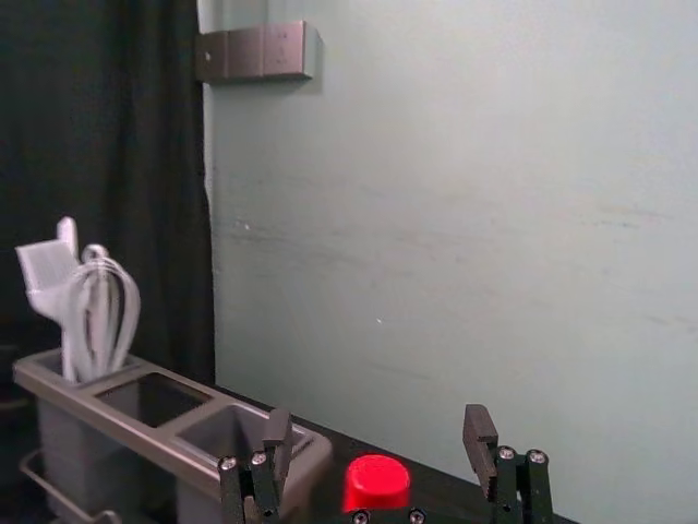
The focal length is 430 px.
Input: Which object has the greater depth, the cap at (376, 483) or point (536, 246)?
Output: point (536, 246)
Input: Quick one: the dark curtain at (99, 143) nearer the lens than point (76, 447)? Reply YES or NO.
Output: NO.
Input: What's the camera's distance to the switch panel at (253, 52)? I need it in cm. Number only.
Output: 79.2
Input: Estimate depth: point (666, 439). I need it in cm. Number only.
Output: 62.1
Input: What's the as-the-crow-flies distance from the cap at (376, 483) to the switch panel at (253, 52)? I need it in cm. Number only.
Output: 79.3
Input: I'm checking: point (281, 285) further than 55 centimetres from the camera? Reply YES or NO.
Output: YES.
